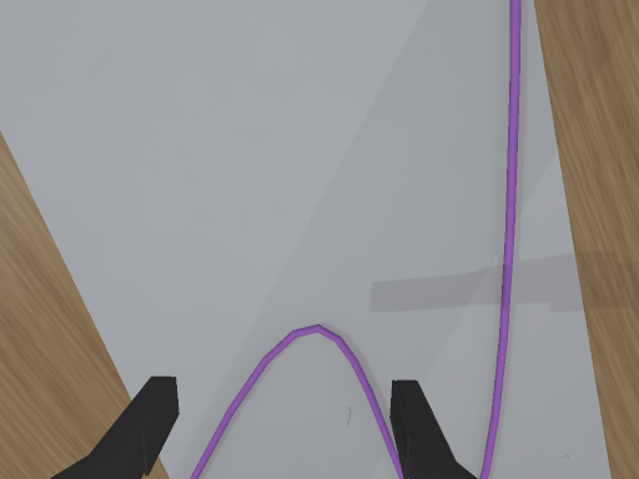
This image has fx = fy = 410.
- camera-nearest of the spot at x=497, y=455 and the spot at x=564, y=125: The spot at x=564, y=125.
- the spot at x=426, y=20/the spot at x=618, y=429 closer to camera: The spot at x=426, y=20.
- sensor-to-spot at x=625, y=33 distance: 15 cm.
